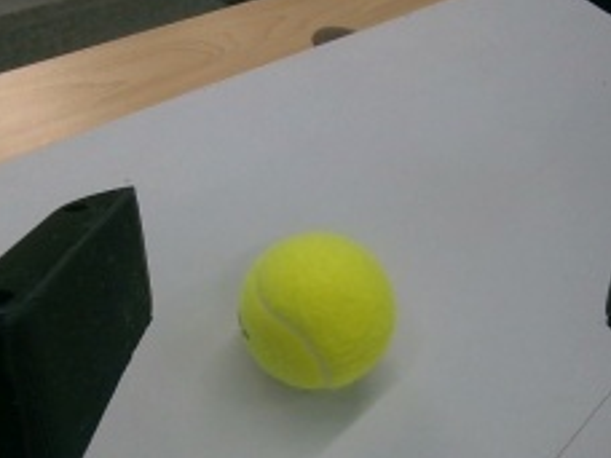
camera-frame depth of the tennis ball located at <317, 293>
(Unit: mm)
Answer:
221 mm.
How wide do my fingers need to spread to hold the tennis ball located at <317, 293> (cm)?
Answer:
6.1 cm.
